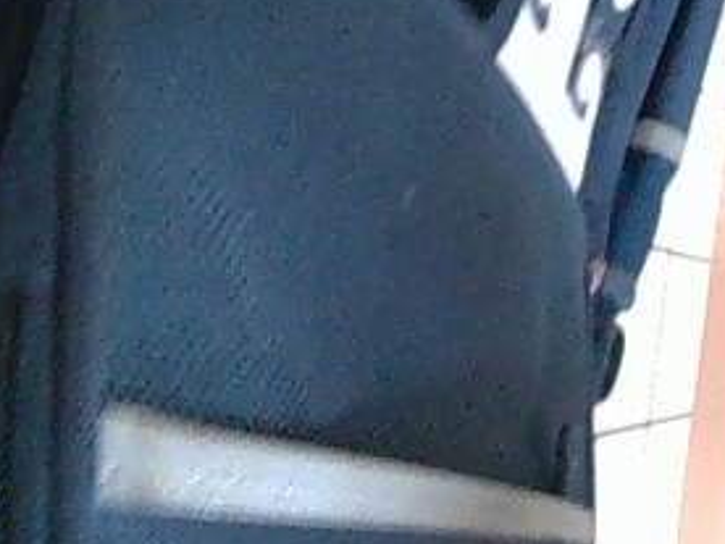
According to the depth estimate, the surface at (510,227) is 227 mm from the camera.
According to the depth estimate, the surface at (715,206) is 683 mm from the camera.
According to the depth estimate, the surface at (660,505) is 652 mm from the camera.
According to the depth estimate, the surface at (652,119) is 381 mm from the camera.
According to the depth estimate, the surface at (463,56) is 202 mm from the camera.
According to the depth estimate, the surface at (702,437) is 726 mm from the camera.
